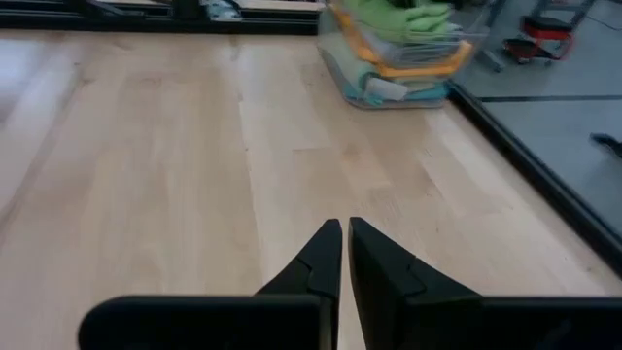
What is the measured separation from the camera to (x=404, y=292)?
5.9 centimetres

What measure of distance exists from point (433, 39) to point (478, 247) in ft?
0.780

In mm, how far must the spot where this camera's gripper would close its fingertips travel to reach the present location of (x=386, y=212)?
191

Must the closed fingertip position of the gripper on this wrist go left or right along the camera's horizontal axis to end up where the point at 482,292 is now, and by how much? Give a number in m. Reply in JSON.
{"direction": "right", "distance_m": 0.122}

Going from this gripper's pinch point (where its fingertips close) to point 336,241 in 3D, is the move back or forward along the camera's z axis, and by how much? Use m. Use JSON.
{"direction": "back", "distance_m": 0.024}

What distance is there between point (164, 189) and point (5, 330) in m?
0.133

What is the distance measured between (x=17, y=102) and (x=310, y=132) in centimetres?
32.0

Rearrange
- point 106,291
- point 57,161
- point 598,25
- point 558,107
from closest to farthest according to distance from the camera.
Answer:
point 106,291 < point 57,161 < point 558,107 < point 598,25

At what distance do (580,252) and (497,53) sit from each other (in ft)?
10.587

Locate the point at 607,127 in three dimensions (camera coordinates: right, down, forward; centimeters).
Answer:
(207.8, -34.4, 219.2)

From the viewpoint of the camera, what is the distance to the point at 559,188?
0.321m

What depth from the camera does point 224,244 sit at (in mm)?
247

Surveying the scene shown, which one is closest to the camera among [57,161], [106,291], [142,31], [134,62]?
[106,291]

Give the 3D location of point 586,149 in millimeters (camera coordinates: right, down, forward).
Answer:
(1731, -174, 1967)

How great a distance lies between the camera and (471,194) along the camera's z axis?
12.61 inches

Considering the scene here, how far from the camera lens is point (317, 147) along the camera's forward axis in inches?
13.60

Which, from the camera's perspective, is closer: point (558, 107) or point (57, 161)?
point (57, 161)

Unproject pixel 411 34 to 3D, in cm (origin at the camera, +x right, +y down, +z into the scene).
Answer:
(11.0, -15.8, 34.7)

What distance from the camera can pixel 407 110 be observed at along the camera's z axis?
0.421 m

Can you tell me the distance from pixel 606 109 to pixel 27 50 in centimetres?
329.8

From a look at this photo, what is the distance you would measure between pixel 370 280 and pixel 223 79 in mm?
403

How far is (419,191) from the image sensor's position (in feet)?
1.037

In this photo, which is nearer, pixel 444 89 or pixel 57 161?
pixel 57 161

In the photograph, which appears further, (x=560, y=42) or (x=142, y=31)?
(x=560, y=42)

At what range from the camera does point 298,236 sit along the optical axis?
10.27 inches

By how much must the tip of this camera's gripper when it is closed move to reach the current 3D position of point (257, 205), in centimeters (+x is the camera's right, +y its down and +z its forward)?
(-6.0, 0.7, 17.0)

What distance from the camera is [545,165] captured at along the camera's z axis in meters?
0.338
